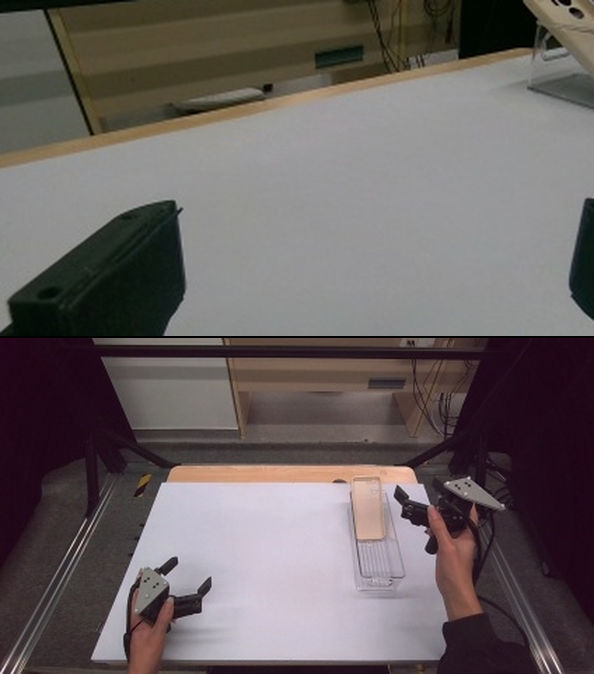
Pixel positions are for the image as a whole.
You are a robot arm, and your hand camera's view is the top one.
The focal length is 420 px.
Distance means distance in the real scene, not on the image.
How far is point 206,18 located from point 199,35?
0.196ft

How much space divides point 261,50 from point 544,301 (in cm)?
142.0

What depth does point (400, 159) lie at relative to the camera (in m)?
0.331

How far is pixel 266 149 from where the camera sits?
370 millimetres

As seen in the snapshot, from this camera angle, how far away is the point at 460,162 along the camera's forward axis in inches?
12.52

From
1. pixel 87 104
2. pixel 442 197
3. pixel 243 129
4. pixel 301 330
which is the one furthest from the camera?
pixel 87 104

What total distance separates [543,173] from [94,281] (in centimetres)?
31.3

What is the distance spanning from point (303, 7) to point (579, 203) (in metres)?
1.377

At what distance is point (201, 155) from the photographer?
14.55 inches

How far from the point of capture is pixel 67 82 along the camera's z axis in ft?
4.241

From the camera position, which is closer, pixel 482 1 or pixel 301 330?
pixel 301 330

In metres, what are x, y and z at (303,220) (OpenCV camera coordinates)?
(0.004, 0.034, 0.269)

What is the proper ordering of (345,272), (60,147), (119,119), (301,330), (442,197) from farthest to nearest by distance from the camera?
(119,119) → (60,147) → (442,197) → (345,272) → (301,330)

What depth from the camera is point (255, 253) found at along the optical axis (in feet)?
0.803

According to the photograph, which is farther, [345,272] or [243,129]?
[243,129]

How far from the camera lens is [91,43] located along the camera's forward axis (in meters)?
1.299

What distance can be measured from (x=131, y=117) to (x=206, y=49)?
1.207 feet

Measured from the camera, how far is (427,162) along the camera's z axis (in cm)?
32.3

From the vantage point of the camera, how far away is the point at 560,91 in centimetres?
42.7

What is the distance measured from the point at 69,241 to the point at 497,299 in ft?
0.840

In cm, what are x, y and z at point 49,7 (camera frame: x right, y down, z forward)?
(-52.5, -34.2, 94.5)

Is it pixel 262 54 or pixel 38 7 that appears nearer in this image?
pixel 38 7

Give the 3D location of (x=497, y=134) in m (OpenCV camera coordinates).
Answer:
(0.180, -0.030, 0.359)
